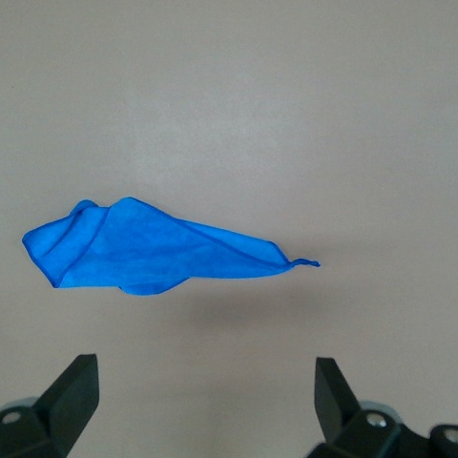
The left/right displacement of the blue towel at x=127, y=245 relative to the tool tip is 14.1 centimeters to the left.
Depth-wise, along the approach, the blue towel lies in front of the fingers by 37.6 centimeters.
